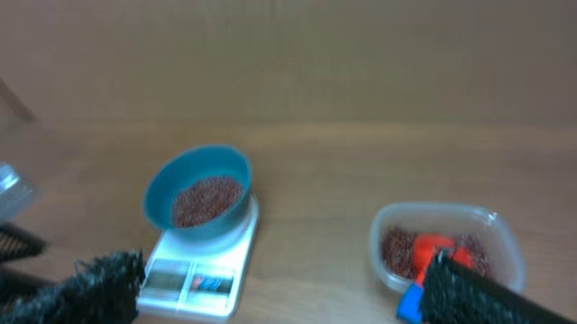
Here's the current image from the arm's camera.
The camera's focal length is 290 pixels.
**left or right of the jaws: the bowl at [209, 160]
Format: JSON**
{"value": "left"}

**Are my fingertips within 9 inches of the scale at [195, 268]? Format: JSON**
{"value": false}

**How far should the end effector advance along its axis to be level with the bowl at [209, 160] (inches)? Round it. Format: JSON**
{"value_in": 15}

